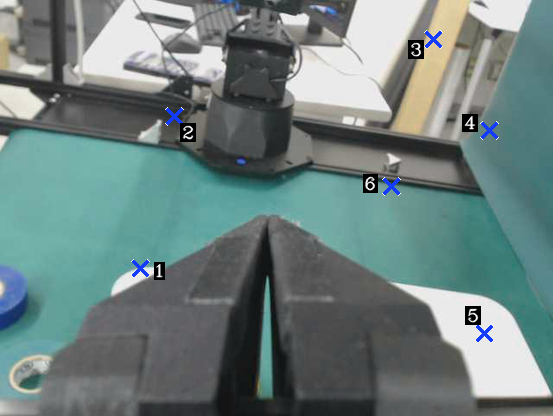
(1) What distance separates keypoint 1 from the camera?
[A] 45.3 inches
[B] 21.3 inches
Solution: [B]
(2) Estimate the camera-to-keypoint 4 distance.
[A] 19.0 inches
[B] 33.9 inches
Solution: [B]
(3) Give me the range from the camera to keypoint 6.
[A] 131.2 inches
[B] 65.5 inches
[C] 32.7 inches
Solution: [C]
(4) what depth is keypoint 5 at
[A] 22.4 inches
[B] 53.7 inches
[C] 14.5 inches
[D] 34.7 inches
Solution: [A]
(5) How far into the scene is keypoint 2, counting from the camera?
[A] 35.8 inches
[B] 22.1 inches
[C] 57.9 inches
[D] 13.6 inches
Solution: [A]
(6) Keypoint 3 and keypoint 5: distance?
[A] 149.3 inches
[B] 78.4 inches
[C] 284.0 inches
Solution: [B]
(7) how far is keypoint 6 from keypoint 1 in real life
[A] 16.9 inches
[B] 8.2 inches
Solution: [A]
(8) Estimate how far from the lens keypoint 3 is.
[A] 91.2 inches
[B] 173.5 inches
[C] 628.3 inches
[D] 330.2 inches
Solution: [A]
